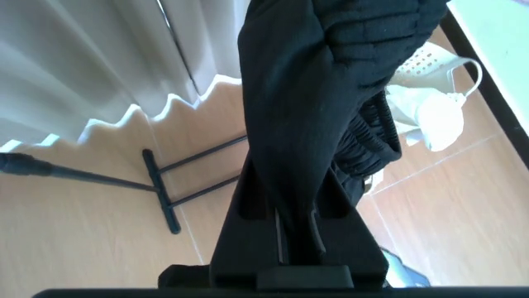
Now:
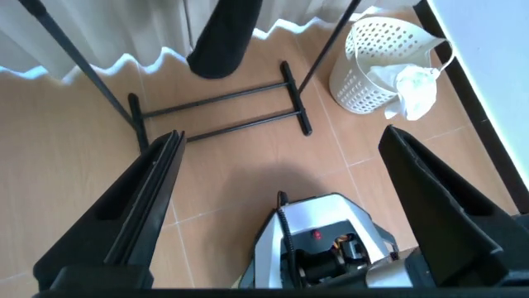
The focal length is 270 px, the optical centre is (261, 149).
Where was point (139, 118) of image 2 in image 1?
[156, 174]
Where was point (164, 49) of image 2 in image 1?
[170, 96]
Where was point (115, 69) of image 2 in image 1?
[124, 121]
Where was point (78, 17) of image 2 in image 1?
[84, 94]
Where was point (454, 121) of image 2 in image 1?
[482, 130]
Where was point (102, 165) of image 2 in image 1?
[126, 225]
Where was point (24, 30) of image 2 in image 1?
[35, 114]
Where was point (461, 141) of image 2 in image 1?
[492, 153]
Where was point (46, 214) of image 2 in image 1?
[82, 281]
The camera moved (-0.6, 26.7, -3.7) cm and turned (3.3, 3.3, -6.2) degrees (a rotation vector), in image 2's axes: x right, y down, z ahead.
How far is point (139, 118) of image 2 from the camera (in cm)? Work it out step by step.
Same point in image 1: (156, 174)
Lens distortion: small
With the camera's turn undone = (156, 174) rotated by (-3.3, -3.3, 6.2) degrees = (134, 178)
Shift in y = 178 - 118 = 60 px
Pixels from centre = 178 - 149 = 29 px
Depth = (focal length * move down - pixels from centre * move ahead) / shift = (270 * 26.7 - 29 * (-3.7)) / 60 = (7209 - (-107.3)) / 60 = 7316.3 / 60 = 121.9 cm
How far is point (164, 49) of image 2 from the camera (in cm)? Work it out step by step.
Same point in image 1: (170, 96)
Lens distortion: small
With the camera's turn undone = (170, 96) rotated by (-3.3, -3.3, 6.2) degrees = (159, 101)
Shift in y = 101 - 49 = 52 px
Pixels from centre = 101 - 149 = -48 px
Depth = (focal length * move down - pixels from centre * move ahead) / shift = (270 * 26.7 - (-48) * (-3.7)) / 52 = (7209 - 177.6) / 52 = 7031.4 / 52 = 135.2 cm
